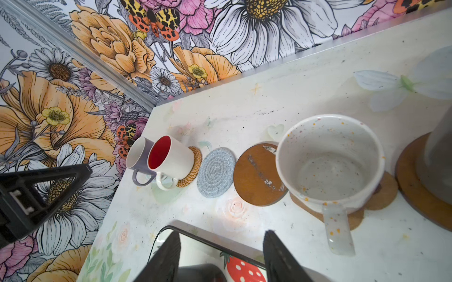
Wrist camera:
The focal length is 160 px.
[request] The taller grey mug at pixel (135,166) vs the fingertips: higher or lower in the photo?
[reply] higher
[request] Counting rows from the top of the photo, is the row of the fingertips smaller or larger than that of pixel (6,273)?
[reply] smaller
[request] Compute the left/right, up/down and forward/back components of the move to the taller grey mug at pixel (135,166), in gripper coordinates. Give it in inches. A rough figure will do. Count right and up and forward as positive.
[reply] -8, -5, +11
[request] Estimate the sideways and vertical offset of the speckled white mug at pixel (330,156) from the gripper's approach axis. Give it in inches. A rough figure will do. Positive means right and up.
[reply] +6, -1
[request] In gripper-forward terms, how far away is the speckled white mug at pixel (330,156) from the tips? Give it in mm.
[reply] 135
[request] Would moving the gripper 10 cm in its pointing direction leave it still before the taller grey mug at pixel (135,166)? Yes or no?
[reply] yes
